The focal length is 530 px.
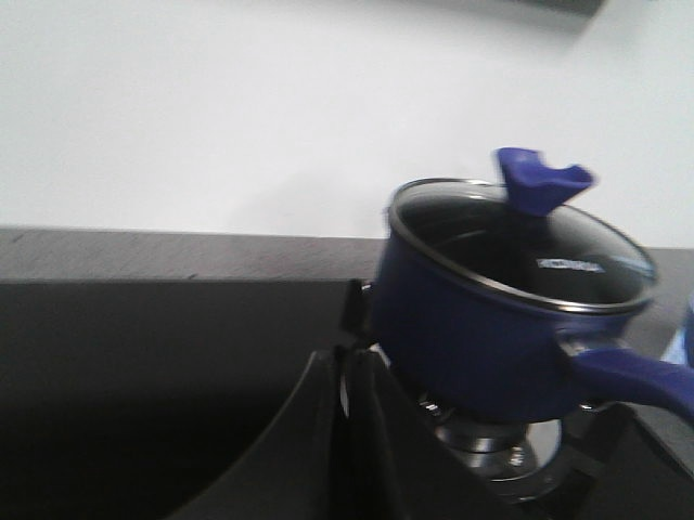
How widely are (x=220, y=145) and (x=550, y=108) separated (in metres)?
0.374

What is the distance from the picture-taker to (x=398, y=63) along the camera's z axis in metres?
0.544

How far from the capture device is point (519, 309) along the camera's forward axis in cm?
26.7

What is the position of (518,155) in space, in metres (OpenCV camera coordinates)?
(0.107, -0.052, 0.335)

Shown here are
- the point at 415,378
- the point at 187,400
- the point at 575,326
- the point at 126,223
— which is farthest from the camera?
the point at 126,223

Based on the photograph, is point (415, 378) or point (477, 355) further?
point (415, 378)

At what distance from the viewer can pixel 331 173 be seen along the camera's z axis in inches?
23.06

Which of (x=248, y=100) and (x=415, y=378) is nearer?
(x=415, y=378)

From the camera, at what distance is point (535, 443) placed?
0.373 meters

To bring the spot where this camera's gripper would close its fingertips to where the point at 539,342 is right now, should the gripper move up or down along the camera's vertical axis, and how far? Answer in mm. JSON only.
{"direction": "down", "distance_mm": 21}

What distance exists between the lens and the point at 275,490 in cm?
6.5

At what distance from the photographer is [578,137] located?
65.0 centimetres

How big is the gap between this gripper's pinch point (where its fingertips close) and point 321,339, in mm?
340

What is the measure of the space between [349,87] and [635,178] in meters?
0.419

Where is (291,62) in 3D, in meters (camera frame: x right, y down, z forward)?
(-0.054, -0.169, 0.513)

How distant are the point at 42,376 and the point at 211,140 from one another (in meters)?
0.262

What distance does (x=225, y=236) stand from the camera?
0.572 metres

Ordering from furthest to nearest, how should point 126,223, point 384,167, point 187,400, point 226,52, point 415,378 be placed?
point 384,167, point 126,223, point 226,52, point 187,400, point 415,378

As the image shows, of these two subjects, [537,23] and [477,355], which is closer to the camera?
[477,355]

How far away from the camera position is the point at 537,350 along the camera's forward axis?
0.280 m

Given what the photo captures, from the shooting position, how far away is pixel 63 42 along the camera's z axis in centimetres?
45.2

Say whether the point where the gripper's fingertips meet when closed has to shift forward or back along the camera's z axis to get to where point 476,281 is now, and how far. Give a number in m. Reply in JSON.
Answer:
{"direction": "forward", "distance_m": 0.155}

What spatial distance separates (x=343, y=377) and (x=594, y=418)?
0.665 ft

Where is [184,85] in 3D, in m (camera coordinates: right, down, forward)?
(-0.150, -0.142, 0.497)

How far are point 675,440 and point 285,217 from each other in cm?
41.3

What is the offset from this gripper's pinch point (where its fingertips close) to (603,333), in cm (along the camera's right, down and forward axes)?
(13.3, 1.6, 16.2)

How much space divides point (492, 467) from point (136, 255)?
0.360 metres
